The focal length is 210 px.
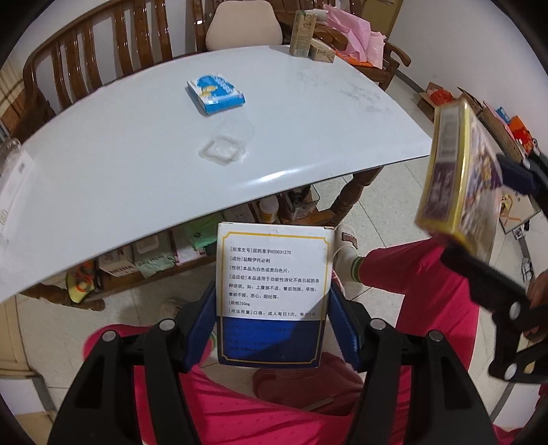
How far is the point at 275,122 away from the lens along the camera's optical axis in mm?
258

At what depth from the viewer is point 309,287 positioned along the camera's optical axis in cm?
10.2

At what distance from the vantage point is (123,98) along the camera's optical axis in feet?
0.905

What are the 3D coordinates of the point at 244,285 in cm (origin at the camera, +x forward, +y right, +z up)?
(10.1, -1.4, -2.8)

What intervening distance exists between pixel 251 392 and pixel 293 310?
0.641 metres

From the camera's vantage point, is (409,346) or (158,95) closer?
(409,346)

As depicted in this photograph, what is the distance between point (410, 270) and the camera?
15.40 inches

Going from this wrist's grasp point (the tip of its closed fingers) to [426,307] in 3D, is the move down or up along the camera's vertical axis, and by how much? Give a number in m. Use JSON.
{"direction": "down", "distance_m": 0.097}

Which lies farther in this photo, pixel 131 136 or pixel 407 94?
pixel 407 94

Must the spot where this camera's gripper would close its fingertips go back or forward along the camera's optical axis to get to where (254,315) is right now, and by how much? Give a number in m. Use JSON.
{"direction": "back", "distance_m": 0.030}

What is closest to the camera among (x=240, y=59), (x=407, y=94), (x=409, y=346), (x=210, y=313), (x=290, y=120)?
(x=409, y=346)

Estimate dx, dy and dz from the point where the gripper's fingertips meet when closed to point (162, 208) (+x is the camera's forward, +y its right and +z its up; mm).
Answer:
(65, -113, 57)

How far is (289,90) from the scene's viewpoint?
299mm

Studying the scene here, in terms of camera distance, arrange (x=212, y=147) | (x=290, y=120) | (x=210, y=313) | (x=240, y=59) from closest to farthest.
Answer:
1. (x=210, y=313)
2. (x=212, y=147)
3. (x=290, y=120)
4. (x=240, y=59)

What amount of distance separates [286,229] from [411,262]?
43.3cm

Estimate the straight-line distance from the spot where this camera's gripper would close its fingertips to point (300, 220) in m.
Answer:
0.467

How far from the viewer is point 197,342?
0.074m

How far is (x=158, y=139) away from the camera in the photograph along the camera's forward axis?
231 mm

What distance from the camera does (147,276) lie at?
454 mm

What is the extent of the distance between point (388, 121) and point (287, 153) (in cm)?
22.6

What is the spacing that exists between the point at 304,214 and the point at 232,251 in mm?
494

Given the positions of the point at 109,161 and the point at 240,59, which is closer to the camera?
the point at 109,161

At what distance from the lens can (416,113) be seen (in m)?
1.338

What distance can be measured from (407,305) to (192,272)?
622mm

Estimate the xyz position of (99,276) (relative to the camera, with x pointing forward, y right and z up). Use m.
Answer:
(0.431, -0.486, -0.131)

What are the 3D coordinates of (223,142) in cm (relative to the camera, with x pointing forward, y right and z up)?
(23.4, -5.9, 10.6)

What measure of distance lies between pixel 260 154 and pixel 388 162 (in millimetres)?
185
